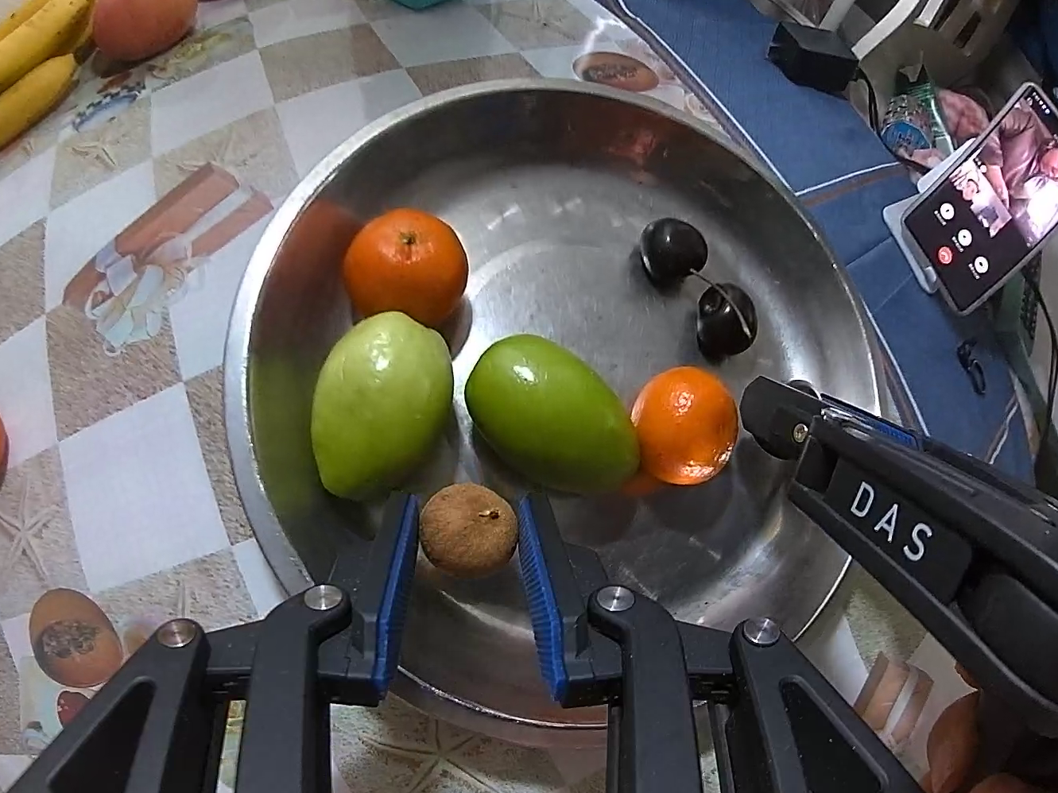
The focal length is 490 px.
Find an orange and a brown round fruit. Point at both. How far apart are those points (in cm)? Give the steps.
Orange: at (685, 411), depth: about 13.5 cm
Brown round fruit: at (464, 521), depth: about 11.6 cm
Difference across the image: about 7.1 cm
Depth difference = 13.5 - 11.6 = 1.9 cm
Straight-line distance = sqrt(difference across the image^2 + depth difference^2) = sqrt(7.1^2 + 1.9^2) = 7.3 cm
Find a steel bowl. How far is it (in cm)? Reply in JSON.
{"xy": [548, 177], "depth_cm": 19.1}
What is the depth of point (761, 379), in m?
0.14
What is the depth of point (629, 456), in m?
0.14
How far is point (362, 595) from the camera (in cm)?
8.2
